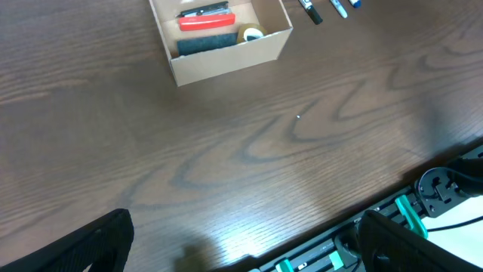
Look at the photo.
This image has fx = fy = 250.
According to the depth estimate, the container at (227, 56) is 37.7 cm from the camera.
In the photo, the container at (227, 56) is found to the left of the gripper.
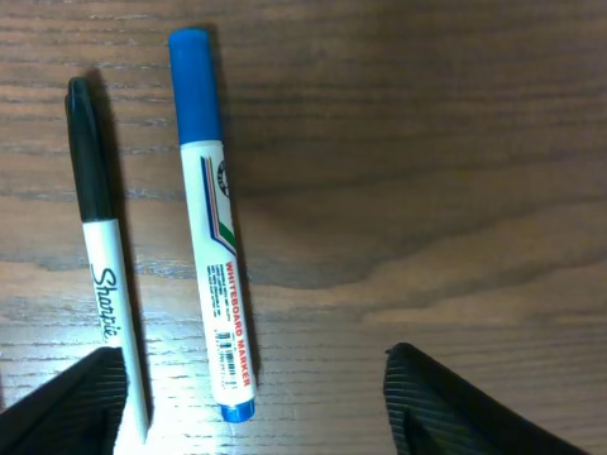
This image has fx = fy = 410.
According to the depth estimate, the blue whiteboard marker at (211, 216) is 14.1 cm from the camera.
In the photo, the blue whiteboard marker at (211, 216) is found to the left of the gripper.
